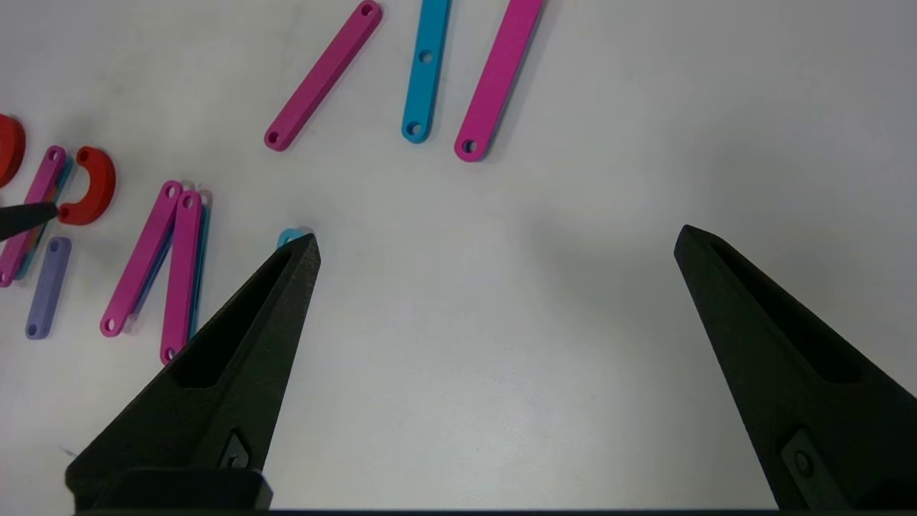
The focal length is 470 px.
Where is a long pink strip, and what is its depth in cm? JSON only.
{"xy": [154, 233], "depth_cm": 35.3}
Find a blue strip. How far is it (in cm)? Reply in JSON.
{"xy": [421, 113], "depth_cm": 30.6}
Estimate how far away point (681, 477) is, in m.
0.243
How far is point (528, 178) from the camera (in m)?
0.288
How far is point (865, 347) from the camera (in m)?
0.229
